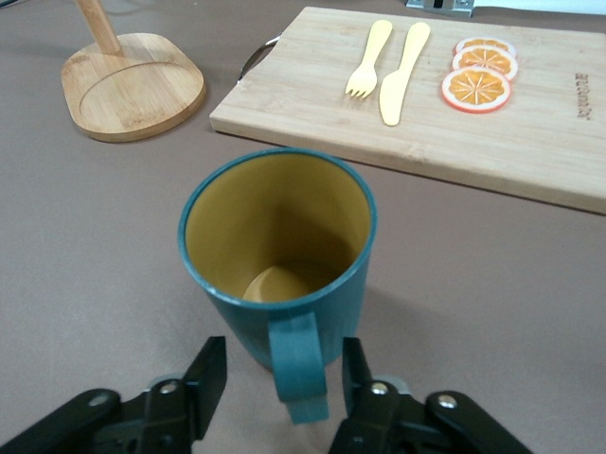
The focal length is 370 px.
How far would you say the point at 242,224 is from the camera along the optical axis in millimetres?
200

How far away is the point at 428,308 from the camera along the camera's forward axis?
22.3 cm

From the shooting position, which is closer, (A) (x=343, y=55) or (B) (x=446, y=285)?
(B) (x=446, y=285)

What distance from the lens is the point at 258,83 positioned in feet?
1.177

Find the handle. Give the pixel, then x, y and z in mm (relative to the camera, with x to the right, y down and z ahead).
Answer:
(301, 369), at (-2, 48, 126)

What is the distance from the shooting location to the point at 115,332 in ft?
0.749

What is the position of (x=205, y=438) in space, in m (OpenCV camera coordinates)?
(-0.052, 0.107, 0.188)

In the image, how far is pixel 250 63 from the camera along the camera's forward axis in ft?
1.352

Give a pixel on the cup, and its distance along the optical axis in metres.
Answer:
(277, 255), 0.242 metres

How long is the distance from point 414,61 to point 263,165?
0.256 meters

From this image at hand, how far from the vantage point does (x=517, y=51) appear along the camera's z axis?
0.360 metres

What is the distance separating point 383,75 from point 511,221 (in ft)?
0.602

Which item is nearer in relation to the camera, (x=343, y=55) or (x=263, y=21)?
(x=343, y=55)

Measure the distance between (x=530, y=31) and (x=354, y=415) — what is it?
44.5cm

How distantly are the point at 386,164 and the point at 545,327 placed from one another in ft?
0.515

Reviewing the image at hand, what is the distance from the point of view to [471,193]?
27.5 centimetres

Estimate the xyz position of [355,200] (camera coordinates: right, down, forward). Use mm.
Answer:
(23, -14, 170)

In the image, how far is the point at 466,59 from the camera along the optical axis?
1.132 ft
